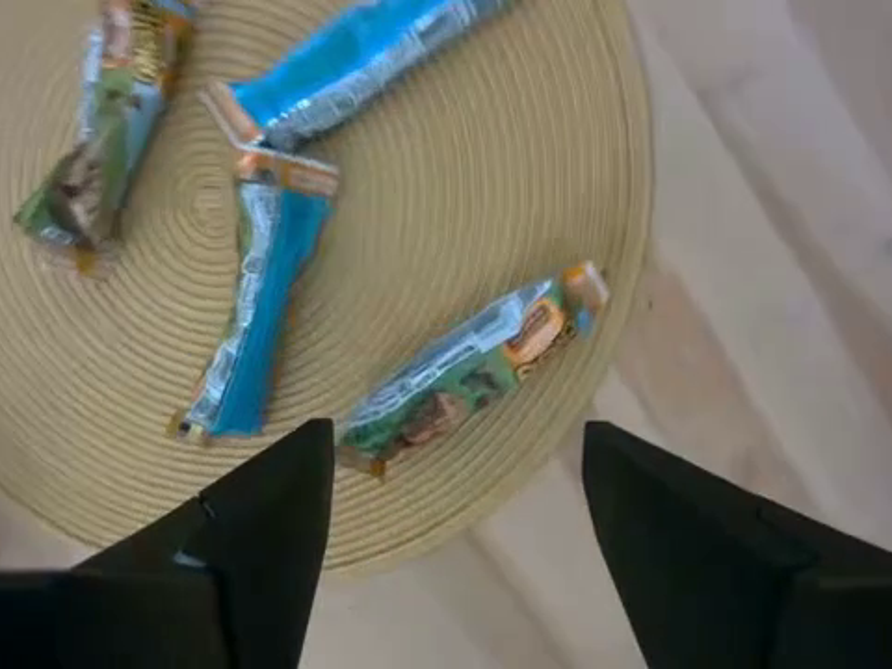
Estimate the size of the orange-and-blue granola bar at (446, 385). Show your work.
Actual size ≈ 12.8 cm
Edge pixels: (346, 453), (603, 279)
Apparent size = √((603 − 346)² + (453 − 279)²) = 310 px
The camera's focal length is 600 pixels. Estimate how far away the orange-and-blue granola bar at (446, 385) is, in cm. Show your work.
Distance = focal length × actual size / apparent size = 600 × 12.8 / 310 = 24.8 cm
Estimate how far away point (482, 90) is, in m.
0.246
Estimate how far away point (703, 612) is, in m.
0.071
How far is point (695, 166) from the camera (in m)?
0.249
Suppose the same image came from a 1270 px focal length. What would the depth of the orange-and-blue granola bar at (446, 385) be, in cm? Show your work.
Distance = focal length × actual size / apparent size = 1270 × 12.8 / 310 = 52.4 cm
